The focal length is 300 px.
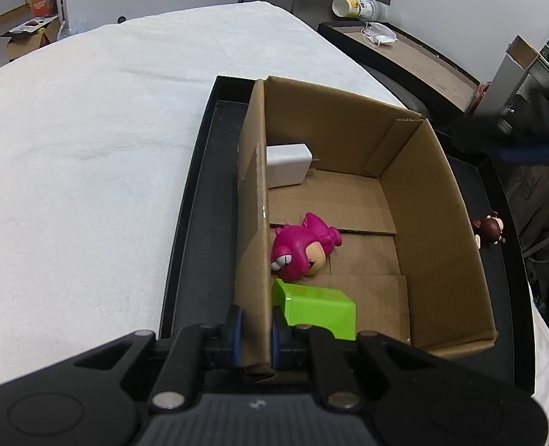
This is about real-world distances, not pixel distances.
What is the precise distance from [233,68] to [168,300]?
332 millimetres

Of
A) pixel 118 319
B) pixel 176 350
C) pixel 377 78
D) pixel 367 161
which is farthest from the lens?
pixel 377 78

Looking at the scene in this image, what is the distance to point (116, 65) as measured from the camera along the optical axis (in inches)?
13.35

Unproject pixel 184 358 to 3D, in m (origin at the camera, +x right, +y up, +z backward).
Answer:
(-0.024, -0.037, -0.073)

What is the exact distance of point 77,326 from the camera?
17.9cm

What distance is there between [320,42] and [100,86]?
0.390 m

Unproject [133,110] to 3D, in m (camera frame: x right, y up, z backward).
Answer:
(-0.159, 0.132, -0.300)

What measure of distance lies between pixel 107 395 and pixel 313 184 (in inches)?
9.91

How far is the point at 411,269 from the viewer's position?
24.3 centimetres

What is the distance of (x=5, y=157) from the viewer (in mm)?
231

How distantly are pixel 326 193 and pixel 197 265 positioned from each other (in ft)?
0.440

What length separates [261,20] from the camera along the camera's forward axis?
484mm

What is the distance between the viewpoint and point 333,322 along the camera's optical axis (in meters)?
0.169

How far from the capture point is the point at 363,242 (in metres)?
0.263

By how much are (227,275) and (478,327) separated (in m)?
0.187

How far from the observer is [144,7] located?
3.536 feet

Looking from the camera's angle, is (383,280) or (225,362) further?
(383,280)

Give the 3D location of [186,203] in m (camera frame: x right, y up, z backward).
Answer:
(-0.070, 0.016, -0.231)

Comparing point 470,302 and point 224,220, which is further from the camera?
point 224,220

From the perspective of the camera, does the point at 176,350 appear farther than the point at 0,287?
No

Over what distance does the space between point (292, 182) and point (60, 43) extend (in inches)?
18.91

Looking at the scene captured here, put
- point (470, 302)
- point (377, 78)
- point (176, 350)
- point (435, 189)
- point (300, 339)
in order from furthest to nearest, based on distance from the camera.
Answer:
point (377, 78) → point (435, 189) → point (470, 302) → point (300, 339) → point (176, 350)

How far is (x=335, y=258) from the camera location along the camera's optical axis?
0.247 m
